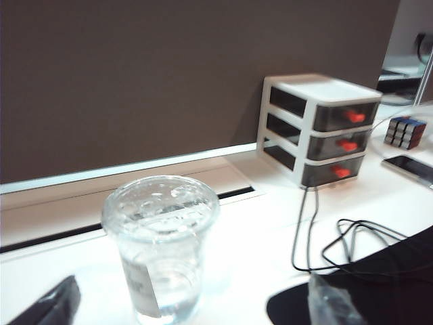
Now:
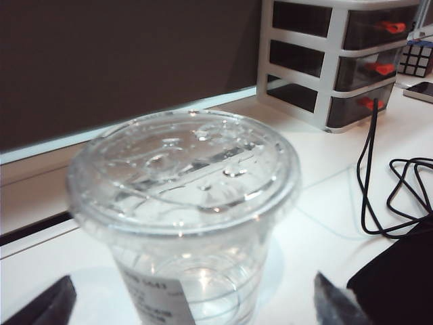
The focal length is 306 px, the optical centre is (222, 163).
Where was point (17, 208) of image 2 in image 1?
[64, 216]
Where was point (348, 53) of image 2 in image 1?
[317, 133]
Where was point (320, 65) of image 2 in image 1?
[298, 138]
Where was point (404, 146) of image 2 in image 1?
[356, 209]
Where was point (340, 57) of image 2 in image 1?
[311, 136]
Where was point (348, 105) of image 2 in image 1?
[318, 171]
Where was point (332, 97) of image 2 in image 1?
[305, 163]
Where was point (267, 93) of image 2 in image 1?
[264, 150]
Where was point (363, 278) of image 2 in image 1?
[279, 297]
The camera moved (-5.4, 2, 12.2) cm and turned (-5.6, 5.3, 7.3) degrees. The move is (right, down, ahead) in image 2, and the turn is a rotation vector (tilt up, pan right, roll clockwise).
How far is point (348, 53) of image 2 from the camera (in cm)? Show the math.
Match in image 1: (317, 133)
Lens distortion: small
Corrected for the turn = (317, 133) rotated by (5.6, -5.3, -7.3) degrees = (282, 94)
Shift in x = 282 - 348 = -66 px
Pixels from centre = 282 - 222 = 60 px
Depth = (focal length * move right - pixels from centre * move ahead) / shift = (306 * (-5.4) - 60 * 12.2) / (-66) = (-1652.4 - 732) / (-66) = -2384.4 / (-66) = 36.1 cm
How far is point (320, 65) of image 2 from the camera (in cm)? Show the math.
Match in image 1: (298, 138)
Lens distortion: small
Corrected for the turn = (298, 138) rotated by (5.6, -5.3, -7.3) degrees = (264, 101)
Shift in x = 264 - 320 = -56 px
Pixels from centre = 264 - 222 = 42 px
Depth = (focal length * move right - pixels from centre * move ahead) / shift = (306 * (-5.4) - 42 * 12.2) / (-56) = (-1652.4 - 512.4) / (-56) = -2164.8 / (-56) = 38.7 cm
